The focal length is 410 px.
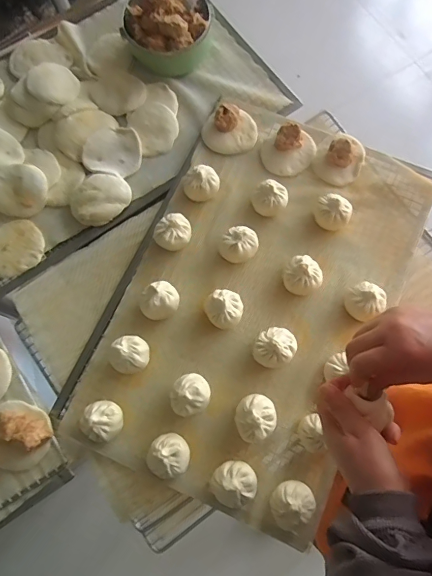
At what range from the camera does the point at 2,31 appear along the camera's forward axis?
1.616 metres

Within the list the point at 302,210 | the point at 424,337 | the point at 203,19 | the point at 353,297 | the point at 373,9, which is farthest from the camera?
the point at 373,9

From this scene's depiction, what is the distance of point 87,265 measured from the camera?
2.136 feet

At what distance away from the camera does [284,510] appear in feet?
1.586

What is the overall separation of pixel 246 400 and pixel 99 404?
0.651 ft

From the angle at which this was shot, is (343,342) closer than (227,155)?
Yes

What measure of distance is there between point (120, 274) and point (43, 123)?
0.298 m

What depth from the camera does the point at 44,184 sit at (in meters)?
0.684

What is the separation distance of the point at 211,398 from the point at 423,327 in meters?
0.316

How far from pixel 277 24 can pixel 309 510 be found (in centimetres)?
213.2

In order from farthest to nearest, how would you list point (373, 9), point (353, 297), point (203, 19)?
point (373, 9), point (203, 19), point (353, 297)

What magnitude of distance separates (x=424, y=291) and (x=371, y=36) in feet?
5.469

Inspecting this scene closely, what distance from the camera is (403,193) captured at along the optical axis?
2.108 ft

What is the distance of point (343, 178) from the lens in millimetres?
644

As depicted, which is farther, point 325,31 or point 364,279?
point 325,31

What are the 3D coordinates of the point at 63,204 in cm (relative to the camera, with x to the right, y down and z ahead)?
(-24.6, -13.4, 69.1)

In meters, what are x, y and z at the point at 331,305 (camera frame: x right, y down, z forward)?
(0.170, 0.027, 0.582)

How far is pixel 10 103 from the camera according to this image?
72.4cm

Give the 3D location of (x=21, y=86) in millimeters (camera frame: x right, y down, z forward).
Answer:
(-320, -332, 719)

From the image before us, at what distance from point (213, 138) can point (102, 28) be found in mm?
316

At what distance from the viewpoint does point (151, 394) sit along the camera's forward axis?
574 mm

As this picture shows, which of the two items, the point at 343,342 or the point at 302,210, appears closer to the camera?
the point at 343,342

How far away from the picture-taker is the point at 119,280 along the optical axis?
25.33 inches
